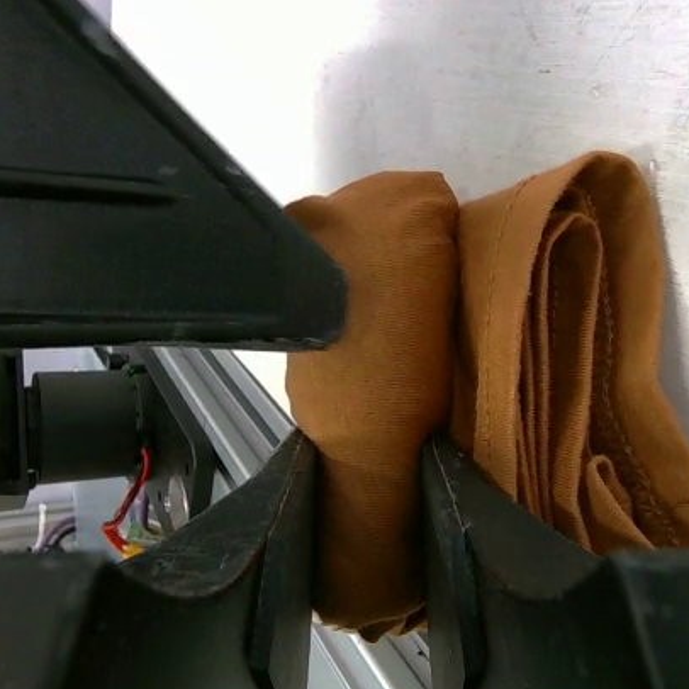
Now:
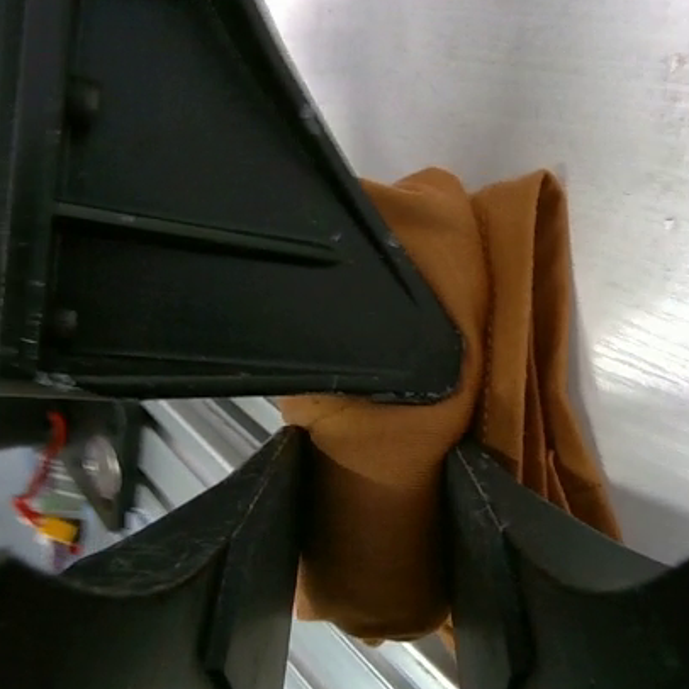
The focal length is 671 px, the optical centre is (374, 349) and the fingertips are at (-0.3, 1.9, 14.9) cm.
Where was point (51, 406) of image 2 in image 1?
[143, 442]
